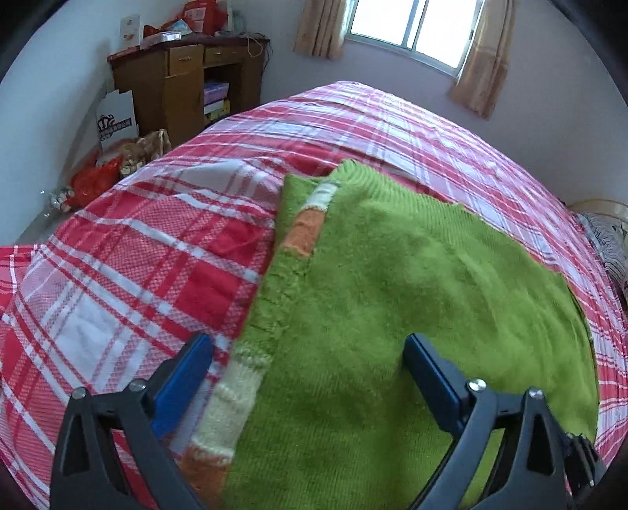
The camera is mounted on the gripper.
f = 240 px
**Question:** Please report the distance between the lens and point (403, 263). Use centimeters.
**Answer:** Approx. 14.5 cm

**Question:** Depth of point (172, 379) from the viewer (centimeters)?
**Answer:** Approx. 7.0 cm

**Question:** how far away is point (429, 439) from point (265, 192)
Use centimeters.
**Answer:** Approx. 19.6 cm

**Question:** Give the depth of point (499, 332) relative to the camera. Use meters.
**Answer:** Approx. 0.137 m

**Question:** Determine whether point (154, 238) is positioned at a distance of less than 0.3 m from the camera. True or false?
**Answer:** True

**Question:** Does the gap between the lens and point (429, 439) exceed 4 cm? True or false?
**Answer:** True

